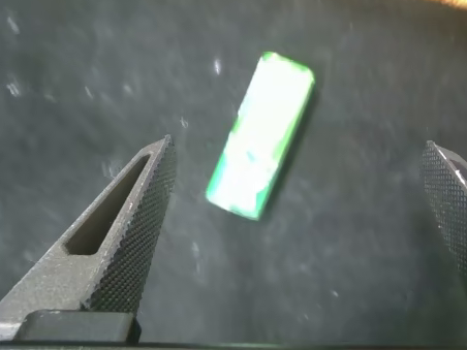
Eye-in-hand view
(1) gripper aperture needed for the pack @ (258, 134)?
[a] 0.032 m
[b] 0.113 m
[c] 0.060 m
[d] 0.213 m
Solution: a
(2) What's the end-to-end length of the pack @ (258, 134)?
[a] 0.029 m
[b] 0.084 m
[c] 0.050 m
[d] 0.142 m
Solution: b
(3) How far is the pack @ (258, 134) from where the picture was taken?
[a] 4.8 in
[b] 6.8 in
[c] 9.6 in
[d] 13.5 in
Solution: b
